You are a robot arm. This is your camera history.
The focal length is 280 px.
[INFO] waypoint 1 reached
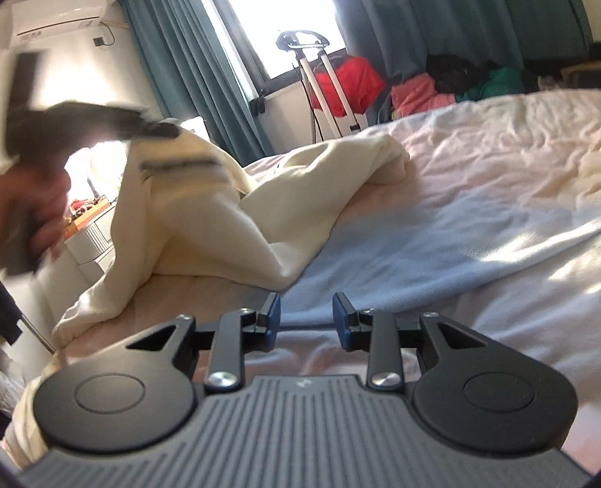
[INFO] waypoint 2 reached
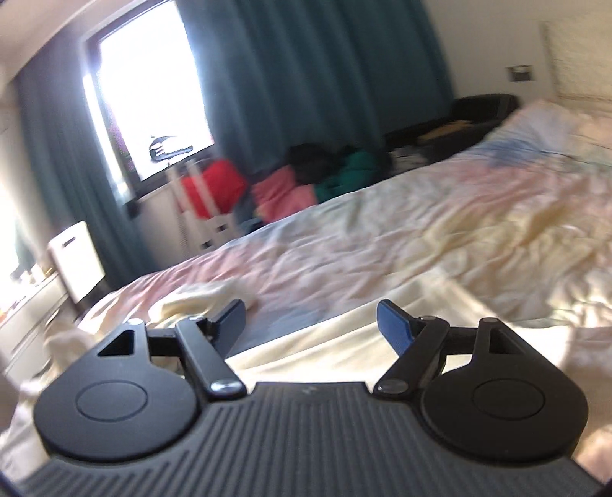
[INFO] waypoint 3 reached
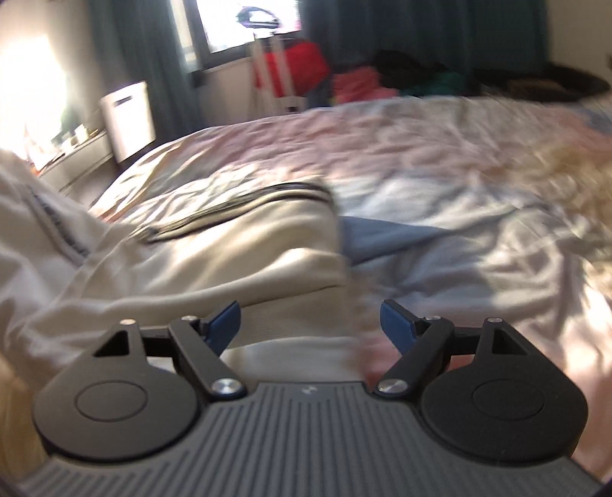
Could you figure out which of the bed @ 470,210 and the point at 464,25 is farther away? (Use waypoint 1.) The point at 464,25, I'd say.
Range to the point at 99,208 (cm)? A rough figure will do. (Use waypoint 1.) I'd estimate 110 cm.
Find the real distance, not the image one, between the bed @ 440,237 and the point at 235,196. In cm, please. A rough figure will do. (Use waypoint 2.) I get 116 cm.
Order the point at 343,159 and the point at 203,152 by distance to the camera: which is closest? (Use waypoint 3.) It looks like the point at 343,159 is nearer.
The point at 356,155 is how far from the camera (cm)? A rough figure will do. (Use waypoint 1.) It's about 33 cm away.
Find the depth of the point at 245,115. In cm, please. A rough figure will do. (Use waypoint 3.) Approximately 171 cm.
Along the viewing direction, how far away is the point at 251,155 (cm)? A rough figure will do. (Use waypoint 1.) It's about 187 cm away.
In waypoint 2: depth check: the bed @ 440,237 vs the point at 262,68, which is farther The point at 262,68 is deeper.
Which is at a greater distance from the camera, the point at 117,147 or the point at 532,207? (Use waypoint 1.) I'd go with the point at 117,147.
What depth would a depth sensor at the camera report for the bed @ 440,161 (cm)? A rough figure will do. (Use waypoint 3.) It's roughly 39 cm from the lens.
